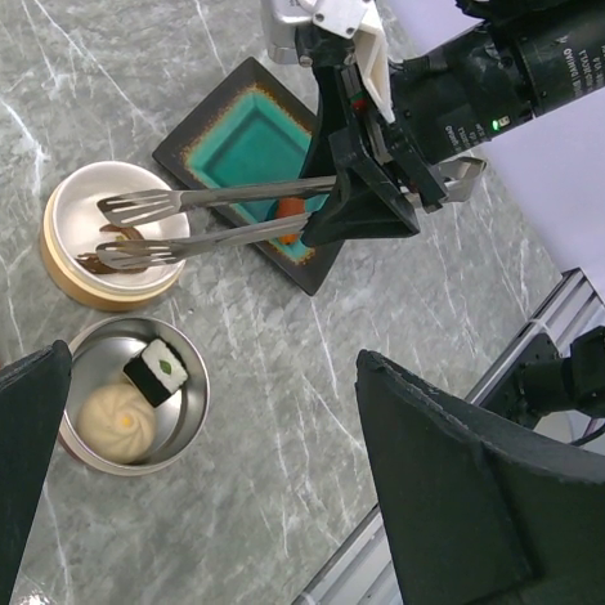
How far to the left or right of where the gripper is pointing is the steel bowl located at (111, 341)? Answer in a sentence. It's 91mm left.
From the tips of the fingers, how far forward along the approach axis is the pale round bun located at (117, 418)? Answer in a sentence. The pale round bun located at (117, 418) is 78mm ahead.
What left-right shift would put the TCP in line with the pale round bun located at (117, 418)? Answer in a sentence. I'd say 75mm left.
